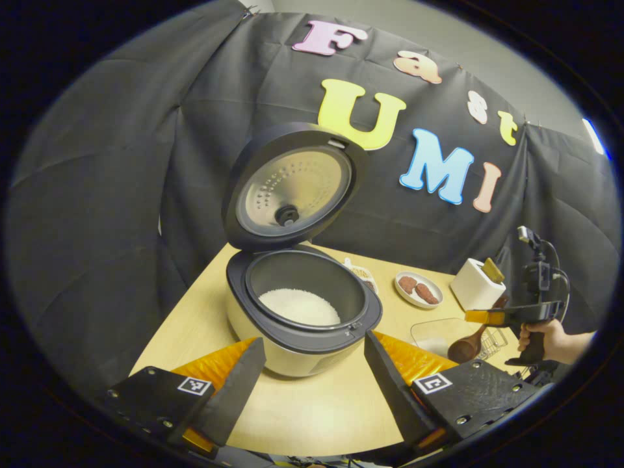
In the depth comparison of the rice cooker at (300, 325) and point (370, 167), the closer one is the rice cooker at (300, 325).
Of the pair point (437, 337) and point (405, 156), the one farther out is point (405, 156).
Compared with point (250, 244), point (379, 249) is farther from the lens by 59.6 cm.
